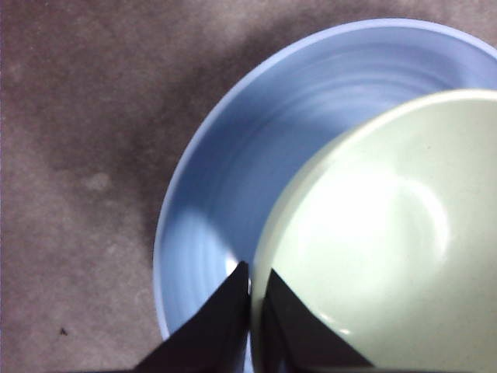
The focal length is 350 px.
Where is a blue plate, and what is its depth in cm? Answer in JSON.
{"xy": [226, 194], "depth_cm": 15.8}
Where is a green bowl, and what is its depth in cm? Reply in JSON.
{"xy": [373, 233], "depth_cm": 16.8}
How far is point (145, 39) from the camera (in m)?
0.15
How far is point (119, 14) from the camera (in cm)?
14.8
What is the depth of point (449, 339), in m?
0.16
